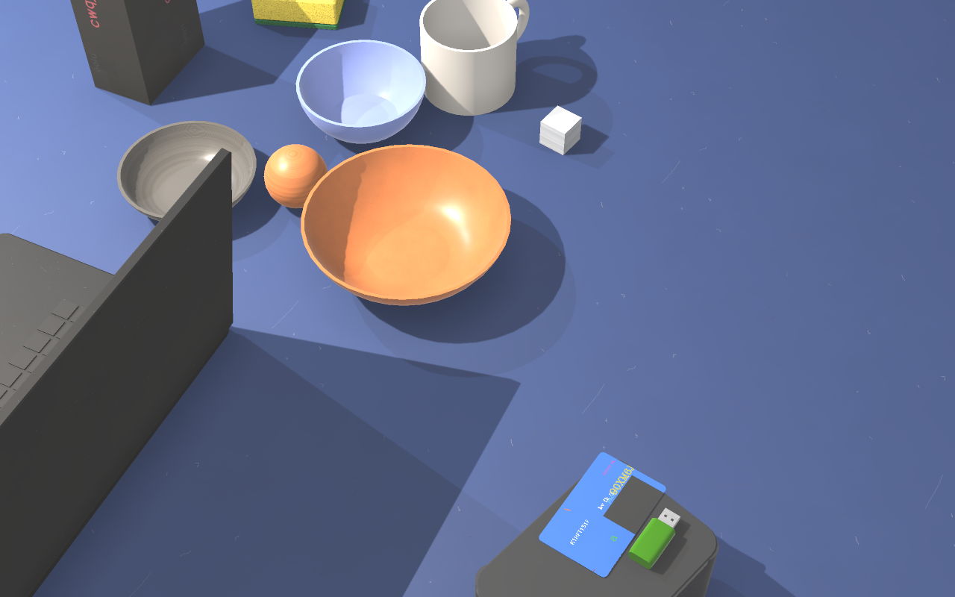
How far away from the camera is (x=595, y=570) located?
902mm

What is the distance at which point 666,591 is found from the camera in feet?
2.931

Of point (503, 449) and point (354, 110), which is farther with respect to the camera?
point (354, 110)

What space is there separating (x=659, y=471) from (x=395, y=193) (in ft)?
1.155

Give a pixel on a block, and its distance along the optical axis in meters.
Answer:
(560,130), 1.232 meters

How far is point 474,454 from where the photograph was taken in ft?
3.418

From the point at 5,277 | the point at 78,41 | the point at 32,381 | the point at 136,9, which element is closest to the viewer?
the point at 32,381

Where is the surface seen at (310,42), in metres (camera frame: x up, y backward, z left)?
(0.258, -1.351, 0.169)

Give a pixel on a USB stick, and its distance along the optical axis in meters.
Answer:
(654,539), 0.907 meters

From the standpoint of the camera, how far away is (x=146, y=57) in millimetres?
1257

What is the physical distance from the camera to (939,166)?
124.3cm

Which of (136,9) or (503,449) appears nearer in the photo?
(503,449)

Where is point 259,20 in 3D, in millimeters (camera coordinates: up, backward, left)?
(283, -1364, 222)

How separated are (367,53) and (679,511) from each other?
1.888 ft

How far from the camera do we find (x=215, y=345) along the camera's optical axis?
109.7cm

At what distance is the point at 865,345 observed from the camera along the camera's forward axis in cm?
111.0

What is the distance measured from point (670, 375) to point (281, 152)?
0.389m

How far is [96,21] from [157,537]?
1.657ft

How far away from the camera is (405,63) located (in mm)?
1273
